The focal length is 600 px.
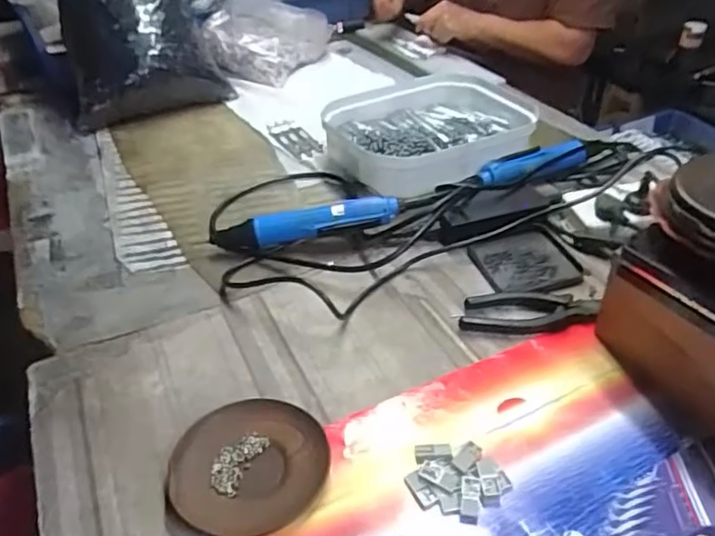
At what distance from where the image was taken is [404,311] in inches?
24.14

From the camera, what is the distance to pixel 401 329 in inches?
23.24

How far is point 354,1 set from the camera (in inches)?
55.24

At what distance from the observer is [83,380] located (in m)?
0.544

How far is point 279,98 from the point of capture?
1073mm

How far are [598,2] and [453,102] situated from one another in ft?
1.430

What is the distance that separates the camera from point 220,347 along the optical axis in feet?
1.888

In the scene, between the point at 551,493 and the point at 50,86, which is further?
the point at 50,86

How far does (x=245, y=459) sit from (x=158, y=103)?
0.716 metres

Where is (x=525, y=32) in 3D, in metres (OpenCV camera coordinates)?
(0.326, -0.459, 1.134)

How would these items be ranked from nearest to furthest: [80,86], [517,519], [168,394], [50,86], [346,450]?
[517,519] → [346,450] → [168,394] → [80,86] → [50,86]

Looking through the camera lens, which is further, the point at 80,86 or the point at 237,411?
the point at 80,86

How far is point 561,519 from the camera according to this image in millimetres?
429

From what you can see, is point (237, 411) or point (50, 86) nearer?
point (237, 411)

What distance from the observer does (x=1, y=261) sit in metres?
1.515

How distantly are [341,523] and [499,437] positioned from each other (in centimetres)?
14.3

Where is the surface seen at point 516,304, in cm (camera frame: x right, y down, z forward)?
(16.1, 3.7, 59.8)

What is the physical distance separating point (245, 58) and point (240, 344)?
2.301 feet

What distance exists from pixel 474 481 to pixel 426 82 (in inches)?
26.27

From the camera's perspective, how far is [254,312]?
617 mm

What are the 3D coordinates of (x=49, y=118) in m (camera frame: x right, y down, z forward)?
(-0.513, -0.250, 1.014)

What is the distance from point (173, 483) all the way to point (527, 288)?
38.4cm

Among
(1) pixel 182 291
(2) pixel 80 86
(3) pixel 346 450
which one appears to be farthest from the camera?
(2) pixel 80 86
